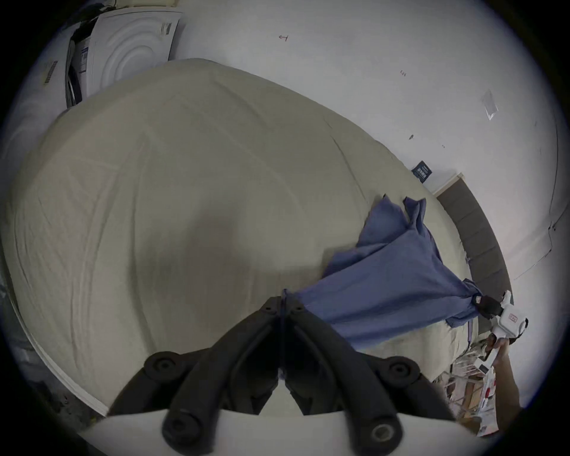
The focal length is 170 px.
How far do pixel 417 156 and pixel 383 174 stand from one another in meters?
0.811

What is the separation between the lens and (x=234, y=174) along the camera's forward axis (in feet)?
0.689

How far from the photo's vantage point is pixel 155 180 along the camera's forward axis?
15.7cm

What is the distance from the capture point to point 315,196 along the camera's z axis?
0.846 ft

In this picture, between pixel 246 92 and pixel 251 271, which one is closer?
pixel 251 271

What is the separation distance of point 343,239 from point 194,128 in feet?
0.989

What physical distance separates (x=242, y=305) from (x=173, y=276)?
7.0cm

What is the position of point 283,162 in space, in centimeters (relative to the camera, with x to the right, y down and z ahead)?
(-0.2, -11.0, 26.7)

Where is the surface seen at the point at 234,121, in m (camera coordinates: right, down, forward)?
(-0.098, -0.208, 0.276)

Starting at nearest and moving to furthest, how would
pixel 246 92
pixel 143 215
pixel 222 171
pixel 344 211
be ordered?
pixel 143 215, pixel 222 171, pixel 344 211, pixel 246 92

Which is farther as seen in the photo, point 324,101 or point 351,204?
point 324,101

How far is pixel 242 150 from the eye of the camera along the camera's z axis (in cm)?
24.2

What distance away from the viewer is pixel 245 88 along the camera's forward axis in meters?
0.416

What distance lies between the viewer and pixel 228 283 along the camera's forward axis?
148 mm

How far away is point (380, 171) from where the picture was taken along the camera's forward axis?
1.634 ft

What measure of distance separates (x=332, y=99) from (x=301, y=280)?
3.266 ft

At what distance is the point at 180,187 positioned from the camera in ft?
0.552

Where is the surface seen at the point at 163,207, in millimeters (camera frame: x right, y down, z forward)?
(-131, -23, 149)

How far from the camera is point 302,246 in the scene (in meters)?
0.202

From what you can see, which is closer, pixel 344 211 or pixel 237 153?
pixel 237 153

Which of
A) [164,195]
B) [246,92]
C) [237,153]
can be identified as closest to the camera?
[164,195]

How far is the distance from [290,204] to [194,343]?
0.642 ft

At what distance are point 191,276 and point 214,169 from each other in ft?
0.460
